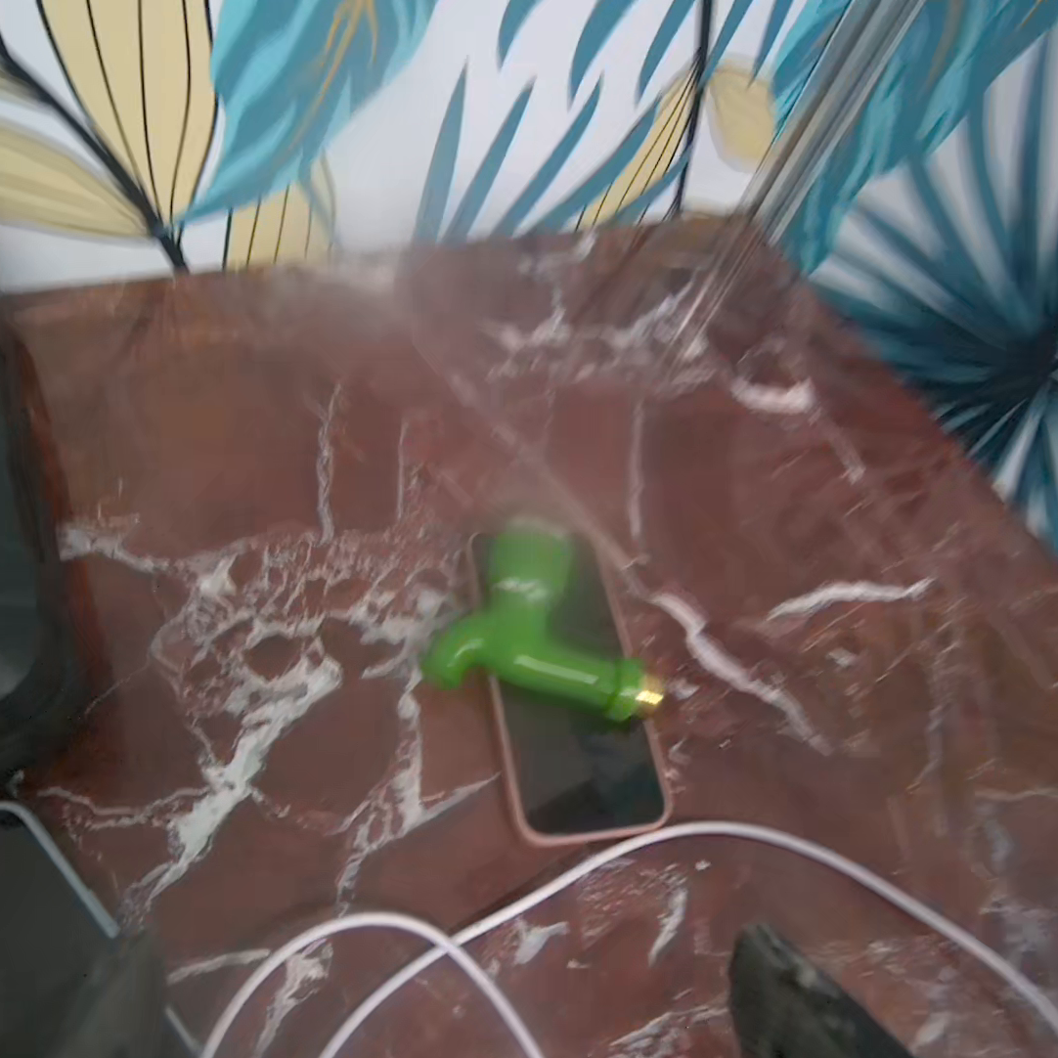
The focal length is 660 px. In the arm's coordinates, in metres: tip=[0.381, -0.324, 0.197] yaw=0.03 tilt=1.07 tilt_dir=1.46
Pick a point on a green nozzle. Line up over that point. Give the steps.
Green nozzle: pixel (498, 641)
Where the gripper would land: (324, 1010)
Gap right in the picture ≈ 0.062 m
Gap up in the picture ≈ 0.132 m
Picture right, in the arm's axes = (cos(yaw), sin(yaw)) = (cos(0.03), sin(0.03)) = (1.000, 0.030)
Picture up, in the arm's axes = (-sin(yaw), cos(yaw)) = (-0.030, 1.000)
Move = gap right × picture right + gap up × picture up = 0.062 × (1.000, 0.030) + 0.132 × (-0.030, 1.000) = (0.058, 0.134) m
Goal = tip + move = (0.381, -0.324) + (0.058, 0.134) = (0.439, -0.190) m
Length of the move = √(0.058² + 0.134²) = 0.146 m
Lined up before moving (within 0.02 m)? 0.146 ≥ 0.02, so no
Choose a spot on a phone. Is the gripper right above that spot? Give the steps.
Phone: pixel (583, 768)
Where the gripper would land: (324, 1010)
Gap right in the picture ≈ 0.107 m
Gap up in the picture ≈ 0.087 m
Picture right, in the arm's axes = (cos(yaw), sin(yaw)) = (cos(0.03), sin(0.03)) = (1.000, 0.030)
Picture up, in the arm's axes = (-sin(yaw), cos(yaw)) = (-0.030, 1.000)
Move = gap right × picture right + gap up × picture up = 0.107 × (1.000, 0.030) + 0.087 × (-0.030, 1.000) = (0.104, 0.090) m
Goal = tip + move = (0.381, -0.324) + (0.104, 0.090) = (0.485, -0.234) m
Length of the move = √(0.104² + 0.090²) = 0.138 m
Lined up (within 0.02 m)? 0.138 ≥ 0.02, so no
